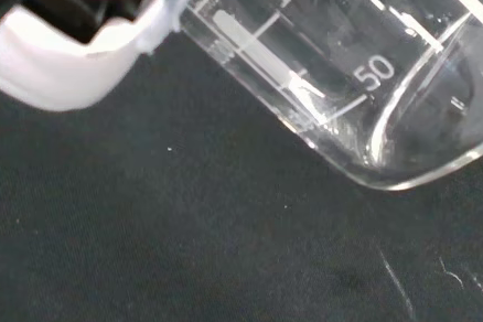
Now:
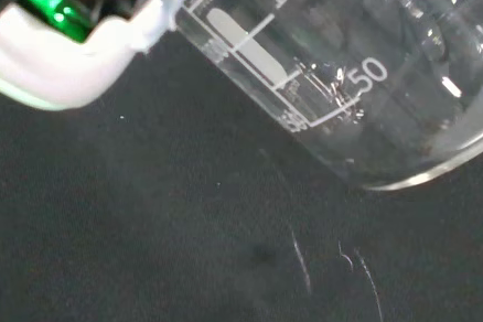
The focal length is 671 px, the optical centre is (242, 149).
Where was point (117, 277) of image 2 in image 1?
[183, 318]
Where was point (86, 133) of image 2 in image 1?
[132, 169]
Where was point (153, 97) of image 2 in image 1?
[199, 123]
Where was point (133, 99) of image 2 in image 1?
[179, 128]
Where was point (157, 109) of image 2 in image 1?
[205, 135]
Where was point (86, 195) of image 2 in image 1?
[139, 232]
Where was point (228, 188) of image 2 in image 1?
[296, 209]
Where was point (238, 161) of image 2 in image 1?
[303, 179]
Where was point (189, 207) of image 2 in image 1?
[254, 235]
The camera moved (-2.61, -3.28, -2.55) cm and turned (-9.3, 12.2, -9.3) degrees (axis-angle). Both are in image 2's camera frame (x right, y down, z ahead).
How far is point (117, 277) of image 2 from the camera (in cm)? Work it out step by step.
Match in image 1: (183, 318)
Lens distortion: small
With the camera's turn undone = (183, 318) rotated by (9.3, -12.2, 9.3) degrees = (19, 187)
Shift in x = 19 - 117 = -98 px
Pixels from centre = 19 - 242 = -223 px
Depth = (focal length × move right - pixels from centre × move ahead) / shift = (671 × (-2.61) - (-223) × (-2.55)) / (-98) = (-1751.31 - 568.65) / (-98) = -2319.96 / (-98) = 23.7 cm
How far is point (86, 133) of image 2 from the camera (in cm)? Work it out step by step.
Match in image 1: (132, 169)
Lens distortion: small
With the camera's turn undone = (132, 169) rotated by (9.3, -12.2, 9.3) degrees = (-17, 26)
Shift in y = 26 - 133 = -107 px
Pixels from centre = 26 - 149 = -123 px
Depth = (focal length × move down - pixels from centre × move ahead) / shift = (671 × (-3.28) - (-123) × (-2.55)) / (-107) = (-2200.88 - 313.65) / (-107) = -2514.53 / (-107) = 23.5 cm
